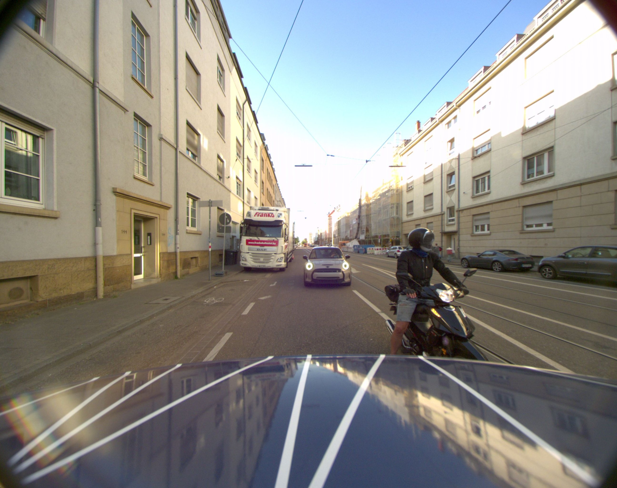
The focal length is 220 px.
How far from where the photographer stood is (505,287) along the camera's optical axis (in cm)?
808

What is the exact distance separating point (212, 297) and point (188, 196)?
5.91m

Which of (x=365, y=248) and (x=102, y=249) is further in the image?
(x=365, y=248)

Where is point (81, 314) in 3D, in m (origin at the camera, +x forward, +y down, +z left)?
(4.86, 1.52, 5.12)

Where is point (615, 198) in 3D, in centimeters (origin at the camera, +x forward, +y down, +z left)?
(1019, -224, -1438)

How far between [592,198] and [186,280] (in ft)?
65.8

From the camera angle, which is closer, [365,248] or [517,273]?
[517,273]

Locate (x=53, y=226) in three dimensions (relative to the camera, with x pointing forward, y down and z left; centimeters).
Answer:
(464, -41, 549)

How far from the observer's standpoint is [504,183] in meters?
15.7

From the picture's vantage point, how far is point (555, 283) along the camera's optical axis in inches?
368

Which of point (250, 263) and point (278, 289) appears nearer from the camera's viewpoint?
point (278, 289)

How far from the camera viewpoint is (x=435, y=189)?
2357cm

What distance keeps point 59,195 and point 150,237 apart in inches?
124

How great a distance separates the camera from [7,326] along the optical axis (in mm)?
3875

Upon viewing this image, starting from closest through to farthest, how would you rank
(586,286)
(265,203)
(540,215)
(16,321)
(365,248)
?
1. (16,321)
2. (586,286)
3. (540,215)
4. (265,203)
5. (365,248)

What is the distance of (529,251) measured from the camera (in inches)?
549

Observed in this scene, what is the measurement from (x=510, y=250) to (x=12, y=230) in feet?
73.9

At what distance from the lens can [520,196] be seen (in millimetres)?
14379

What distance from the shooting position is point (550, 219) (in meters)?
12.9

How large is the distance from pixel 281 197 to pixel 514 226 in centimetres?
5288

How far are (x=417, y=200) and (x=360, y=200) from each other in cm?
1828

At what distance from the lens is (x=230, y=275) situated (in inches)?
441

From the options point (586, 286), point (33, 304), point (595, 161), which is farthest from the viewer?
point (595, 161)
